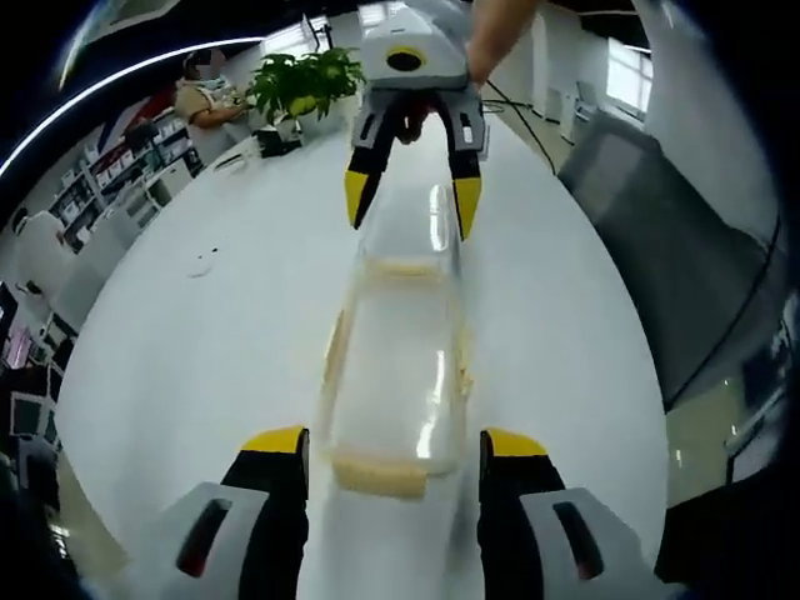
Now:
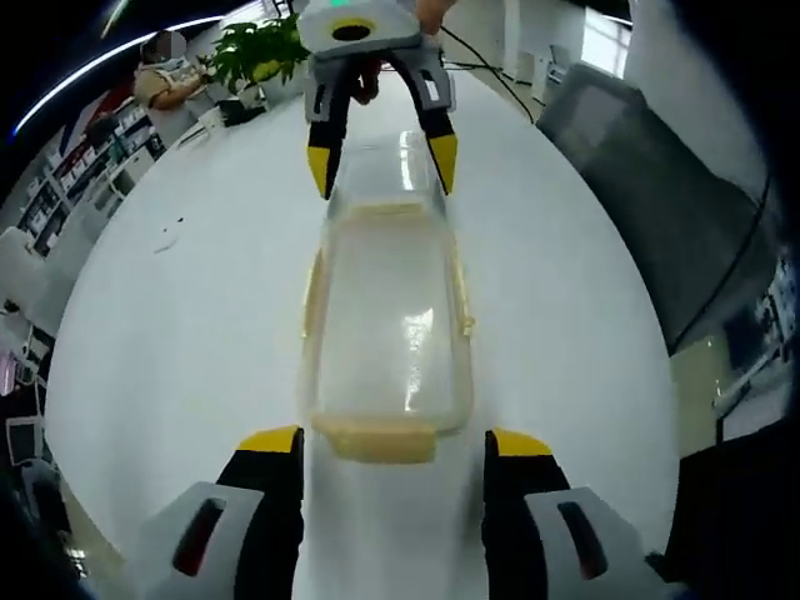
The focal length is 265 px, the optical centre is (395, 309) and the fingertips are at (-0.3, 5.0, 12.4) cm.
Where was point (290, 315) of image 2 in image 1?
[313, 361]
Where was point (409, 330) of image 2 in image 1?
[416, 386]
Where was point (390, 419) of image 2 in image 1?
[389, 460]
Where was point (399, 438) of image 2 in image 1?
[396, 476]
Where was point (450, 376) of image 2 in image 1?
[446, 429]
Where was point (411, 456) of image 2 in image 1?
[405, 493]
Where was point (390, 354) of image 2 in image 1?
[397, 405]
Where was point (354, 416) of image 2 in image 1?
[360, 454]
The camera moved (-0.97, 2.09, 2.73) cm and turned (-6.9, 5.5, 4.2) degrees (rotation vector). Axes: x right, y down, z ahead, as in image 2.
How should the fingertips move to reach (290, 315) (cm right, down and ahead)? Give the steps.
Match in image 1: (313, 361)
Lens distortion: too large to triangulate
Depth ≈ 19.4 cm
Right of the camera ≈ -8.1 cm
Down from the camera ≈ 0.4 cm
Offset = (right, down, depth) - fingertips = (-8.1, 0.4, 19.4) - (-0.3, 5.0, 12.4) = (-7.8, -4.6, 7.0) cm
Between the fingers? no
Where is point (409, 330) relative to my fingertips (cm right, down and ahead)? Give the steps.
Match in image 1: (416, 386)
Lens distortion: too large to triangulate
Depth ≈ 18.1 cm
Right of the camera = (x - centre x) × depth / focal length = (409 - 395) × 18.1 / 265 = 1.0 cm
Down from the camera = (y - centre y) × depth / focal length = (330 - 309) × 18.1 / 265 = 1.4 cm
Offset = (right, down, depth) - fingertips = (1.0, 1.4, 18.1) - (-0.3, 5.0, 12.4) = (1.3, -3.6, 5.7) cm
Between the fingers? no
